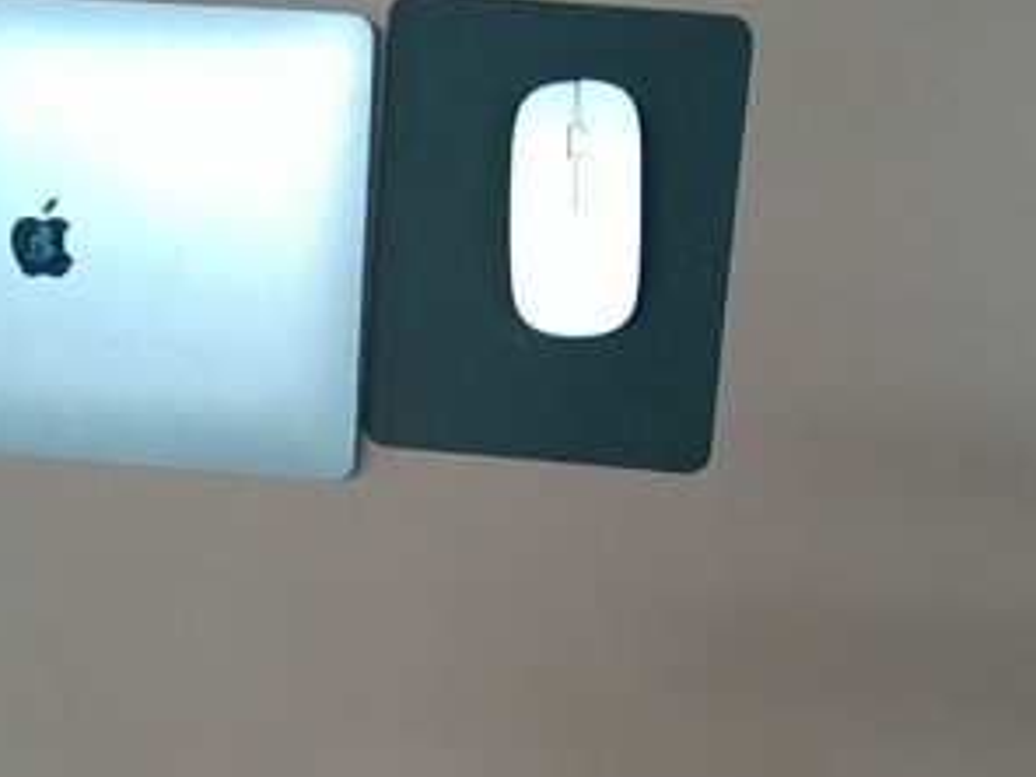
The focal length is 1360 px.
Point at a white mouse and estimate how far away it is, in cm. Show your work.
Location: (575, 162)
Endpoints: (575, 82), (575, 337)
Apparent size = 337 - 82 = 255 px
Actual size ~ 11.4 cm
Distance from the camera = focal length * actual size / apparent size = 1360 * 11.4 / 255 = 60.8 cm
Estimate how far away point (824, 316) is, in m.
0.62
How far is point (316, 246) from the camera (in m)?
0.62
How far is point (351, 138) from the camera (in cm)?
61.2
